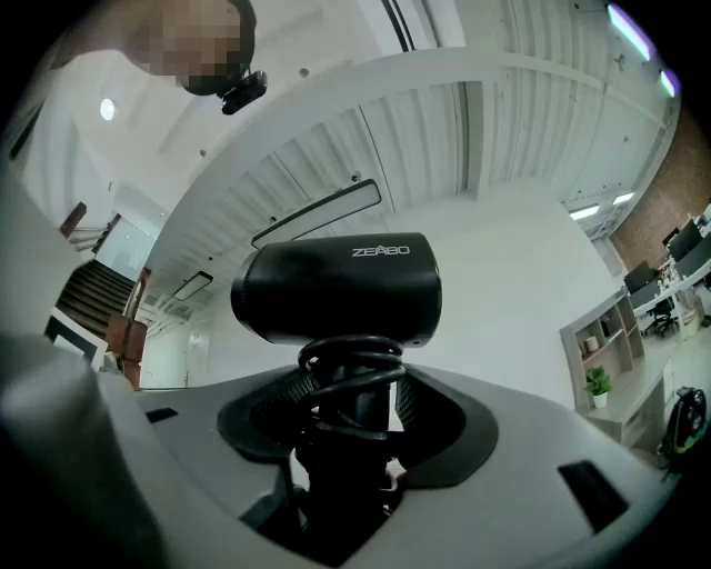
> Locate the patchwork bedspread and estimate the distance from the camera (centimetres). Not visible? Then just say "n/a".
n/a
> How far away does the spot at x=263, y=241 sit from the point where this was shot, in centimetres? Answer in a sentence.
The spot at x=263, y=241 appears at a camera distance of 138.6cm.
> Where in the image can you see the hair dryer? Not visible? Then just say "n/a".
x=339, y=291
